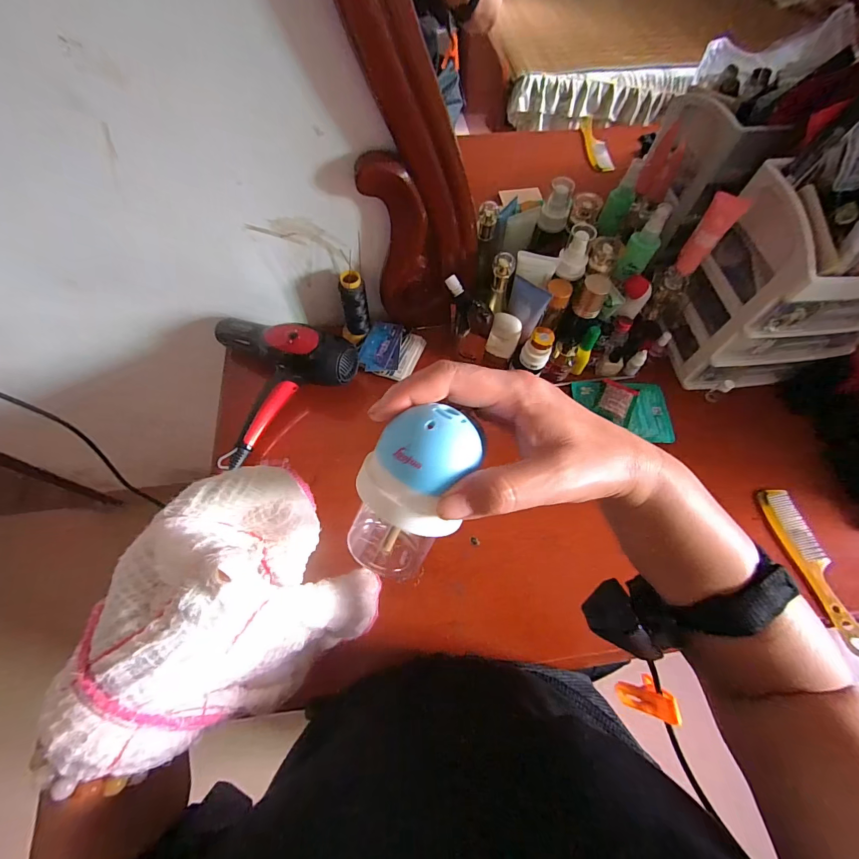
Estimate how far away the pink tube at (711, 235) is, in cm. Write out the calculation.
Edges: (739, 196), (674, 269)
True span ~ 12.5 cm
Apparent span = sqrt((739 - 674)**2 + (269 - 196)**2) = 98 px
Focal length ~ 390 px
Distance from the camera = focal length * true span / apparent span = 390 * 12.5 / 98 = 49.7 cm
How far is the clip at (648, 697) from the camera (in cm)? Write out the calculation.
Edges: (615, 686), (681, 716)
True span ~ 6.1 cm
Apparent span = sqrt((681 - 615)**2 + (716 - 686)**2) = 72 px
Distance from the camera = focal length * true span / apparent span = 390 * 6.1 / 72 = 33.0 cm
